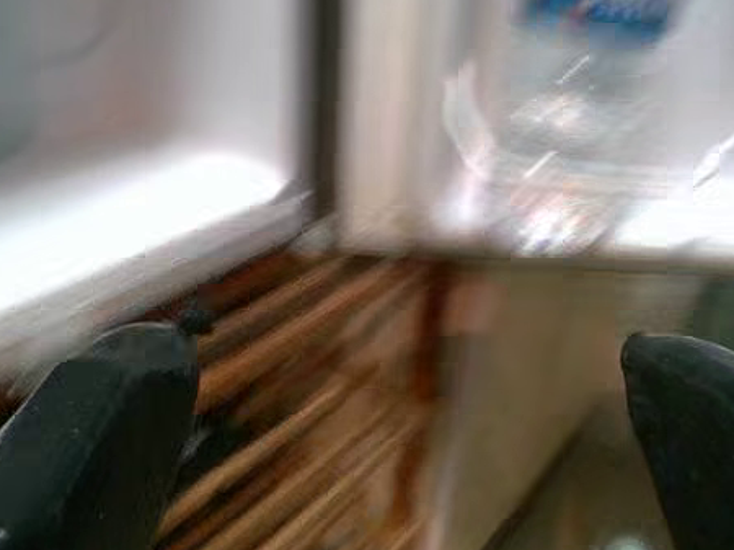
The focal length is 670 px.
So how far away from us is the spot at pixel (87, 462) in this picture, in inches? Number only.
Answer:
2.4
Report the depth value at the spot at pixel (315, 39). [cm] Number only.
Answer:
34.1
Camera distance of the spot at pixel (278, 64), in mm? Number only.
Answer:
357
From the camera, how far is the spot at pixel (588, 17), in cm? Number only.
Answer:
30.0
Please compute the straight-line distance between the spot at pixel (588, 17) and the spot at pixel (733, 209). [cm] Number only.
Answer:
11.3
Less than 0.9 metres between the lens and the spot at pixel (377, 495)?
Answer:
yes
